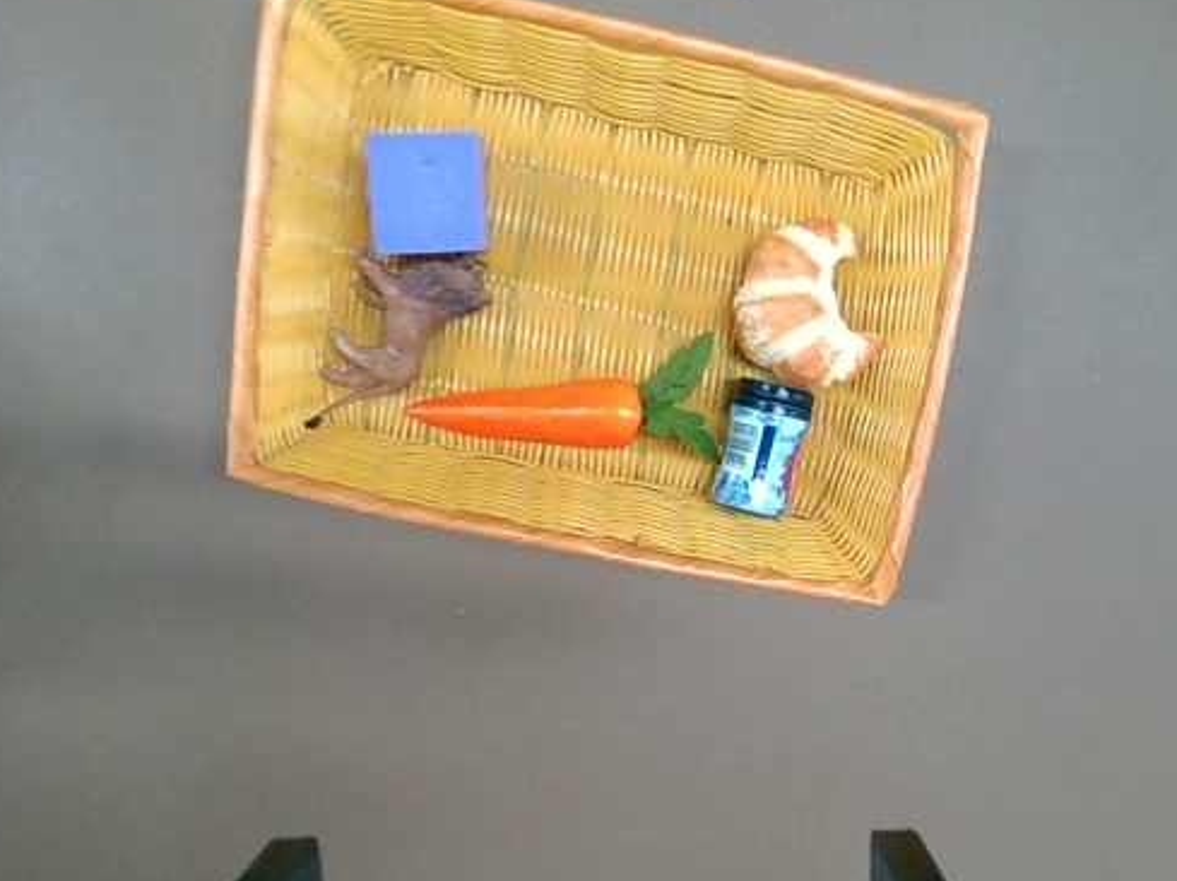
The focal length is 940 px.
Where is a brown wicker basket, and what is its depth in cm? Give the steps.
Location: (648, 152)
Edge pixels: (246, 213), (948, 356)
Span in pixels = √((948 − 246)² + (356 − 213)²) = 716 px
Physical span ≈ 39.4 cm
Distance = focal length × physical span / span in pixels = 940 × 39.4 / 716 = 51.7 cm
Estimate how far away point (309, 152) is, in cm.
51.8
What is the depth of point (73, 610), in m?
0.581
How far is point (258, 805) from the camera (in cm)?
60.7
